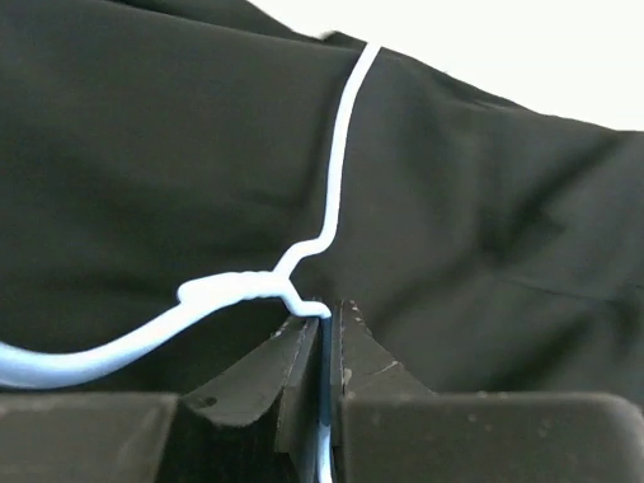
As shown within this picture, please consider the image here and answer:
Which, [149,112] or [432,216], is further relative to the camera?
[432,216]

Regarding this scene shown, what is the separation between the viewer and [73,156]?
16.3 centimetres

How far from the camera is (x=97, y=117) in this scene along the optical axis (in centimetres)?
16.7

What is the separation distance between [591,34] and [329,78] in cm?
19.4

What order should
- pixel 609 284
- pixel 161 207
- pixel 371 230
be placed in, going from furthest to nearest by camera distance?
pixel 609 284 → pixel 371 230 → pixel 161 207

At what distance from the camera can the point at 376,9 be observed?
0.219 metres

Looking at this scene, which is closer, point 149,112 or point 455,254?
point 149,112

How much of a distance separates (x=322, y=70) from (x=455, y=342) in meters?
0.126

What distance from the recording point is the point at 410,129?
0.216m

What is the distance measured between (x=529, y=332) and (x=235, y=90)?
166 mm

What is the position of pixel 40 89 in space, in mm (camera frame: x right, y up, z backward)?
(-87, 47, -161)

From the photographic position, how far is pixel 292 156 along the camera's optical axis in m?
0.194

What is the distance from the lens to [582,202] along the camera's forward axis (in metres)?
0.244

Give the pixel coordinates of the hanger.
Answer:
(231, 285)

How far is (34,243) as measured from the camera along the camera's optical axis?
15.8cm

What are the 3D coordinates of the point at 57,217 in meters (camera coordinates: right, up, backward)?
(-0.083, 0.007, -0.161)

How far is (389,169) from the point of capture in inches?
8.25

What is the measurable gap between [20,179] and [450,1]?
199 millimetres
